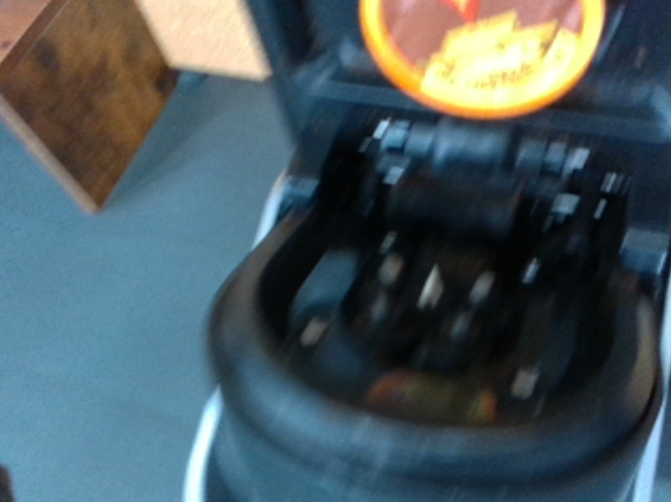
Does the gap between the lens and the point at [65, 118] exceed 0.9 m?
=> nope
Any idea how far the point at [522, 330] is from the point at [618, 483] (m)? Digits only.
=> 0.040
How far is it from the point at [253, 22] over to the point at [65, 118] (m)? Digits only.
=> 0.412
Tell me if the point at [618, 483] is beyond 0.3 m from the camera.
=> nope
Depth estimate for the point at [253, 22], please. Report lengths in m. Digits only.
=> 0.170
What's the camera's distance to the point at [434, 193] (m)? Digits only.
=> 0.174
